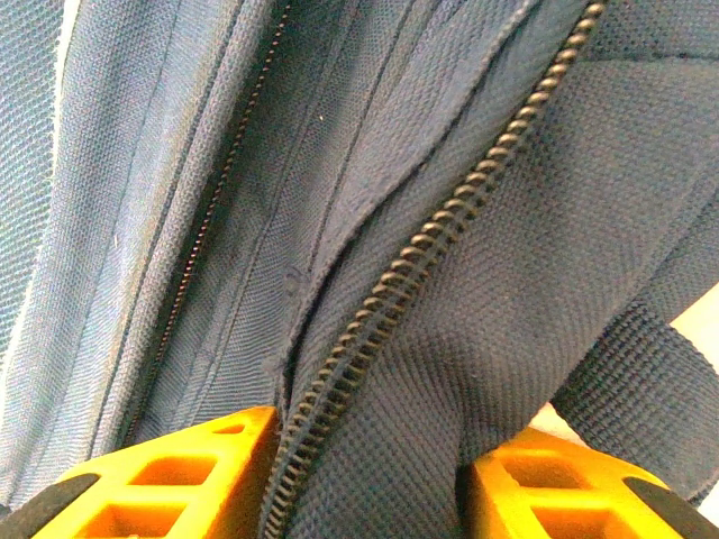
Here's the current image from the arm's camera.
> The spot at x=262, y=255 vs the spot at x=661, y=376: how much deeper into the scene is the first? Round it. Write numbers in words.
three centimetres
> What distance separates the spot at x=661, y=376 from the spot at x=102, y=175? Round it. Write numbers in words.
thirteen centimetres
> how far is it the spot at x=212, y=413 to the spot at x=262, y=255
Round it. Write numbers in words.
four centimetres
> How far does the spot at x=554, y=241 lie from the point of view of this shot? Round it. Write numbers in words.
six centimetres
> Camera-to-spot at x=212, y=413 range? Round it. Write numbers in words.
eleven centimetres
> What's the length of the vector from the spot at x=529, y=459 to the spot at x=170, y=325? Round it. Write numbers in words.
nine centimetres
